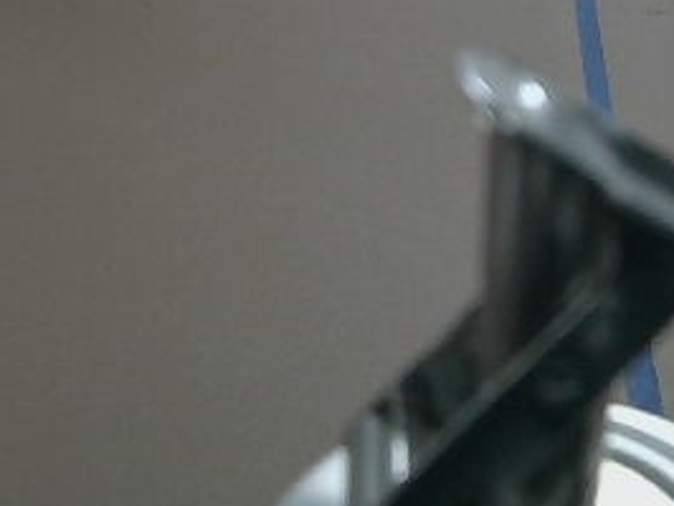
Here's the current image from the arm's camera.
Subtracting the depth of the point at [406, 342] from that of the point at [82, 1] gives 20 centimeters.
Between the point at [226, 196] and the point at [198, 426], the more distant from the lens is the point at [226, 196].
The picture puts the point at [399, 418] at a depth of 17 centimeters.
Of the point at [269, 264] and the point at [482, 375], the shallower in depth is the point at [482, 375].
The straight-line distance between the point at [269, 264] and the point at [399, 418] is 25 centimeters.
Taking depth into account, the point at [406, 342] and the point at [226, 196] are 11 centimeters apart.
